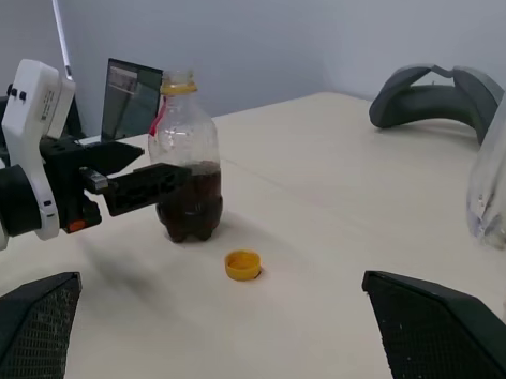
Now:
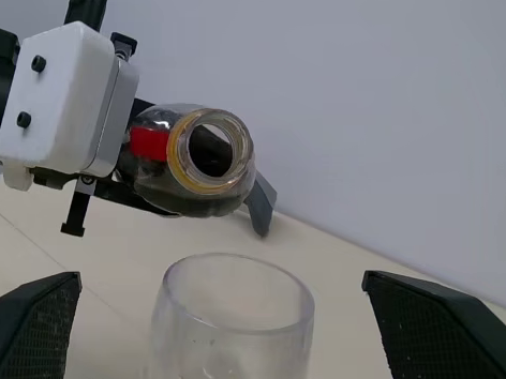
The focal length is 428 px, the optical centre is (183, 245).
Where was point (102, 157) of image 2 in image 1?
moved
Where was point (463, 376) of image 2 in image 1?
on the gripper
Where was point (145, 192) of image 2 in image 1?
moved
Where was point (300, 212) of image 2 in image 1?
out of view
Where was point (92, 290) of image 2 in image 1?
[307, 211]
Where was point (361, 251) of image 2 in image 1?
out of view
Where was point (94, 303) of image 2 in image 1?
[312, 222]
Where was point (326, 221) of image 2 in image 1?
out of view
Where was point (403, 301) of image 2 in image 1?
on the gripper
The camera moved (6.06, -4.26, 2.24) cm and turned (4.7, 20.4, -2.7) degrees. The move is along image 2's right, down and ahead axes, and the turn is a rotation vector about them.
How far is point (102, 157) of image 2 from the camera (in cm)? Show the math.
In image 1: it moved, so can't triangulate
Depth: about 16.1 cm
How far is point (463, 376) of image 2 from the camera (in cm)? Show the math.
In image 1: it moves with the camera, so can't triangulate
Depth: about 6.9 cm
